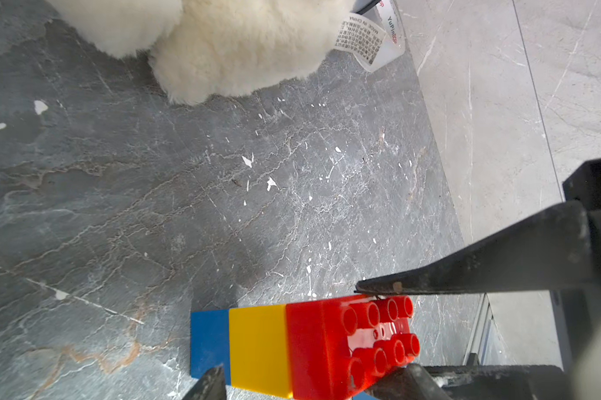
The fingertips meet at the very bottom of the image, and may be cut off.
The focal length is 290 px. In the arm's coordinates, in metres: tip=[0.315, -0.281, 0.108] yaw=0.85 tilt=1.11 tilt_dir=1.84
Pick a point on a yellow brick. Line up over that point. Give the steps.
Yellow brick: at (260, 370)
Going straight down, the gripper lands at: (301, 384)
Gap right in the picture ≈ 0.004 m
Gap up in the picture ≈ 0.003 m
Picture right, in the arm's axes = (cos(yaw), sin(yaw)) = (cos(0.85), sin(0.85)) = (0.660, 0.751)
Picture up, in the arm's axes = (-sin(yaw), cos(yaw)) = (-0.751, 0.660)
Move = gap right * picture right + gap up * picture up = 0.004 * (0.660, 0.751) + 0.003 * (-0.751, 0.660) = (0.000, 0.005) m
Target = tip + move = (0.315, -0.281) + (0.000, 0.005) = (0.315, -0.276) m
Length of the move = sqrt(0.000^2 + 0.005^2) = 0.005 m
Lined up already (within 0.02 m)? 0.005 < 0.02, so yes
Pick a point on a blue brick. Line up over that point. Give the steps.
Blue brick: at (208, 323)
Going straight down, the gripper lands at: (301, 384)
Gap right in the picture ≈ 0.001 m
Gap up in the picture ≈ 0.021 m
Picture right, in the arm's axes = (cos(yaw), sin(yaw)) = (cos(0.85), sin(0.85)) = (0.660, 0.751)
Picture up, in the arm's axes = (-sin(yaw), cos(yaw)) = (-0.751, 0.660)
Move = gap right * picture right + gap up * picture up = 0.001 * (0.660, 0.751) + 0.021 * (-0.751, 0.660) = (-0.015, 0.015) m
Target = tip + move = (0.315, -0.281) + (-0.015, 0.015) = (0.300, -0.266) m
Length of the move = sqrt((-0.015)^2 + 0.015^2) = 0.021 m
Lined up already (within 0.02 m)? 0.021 >= 0.02, so no
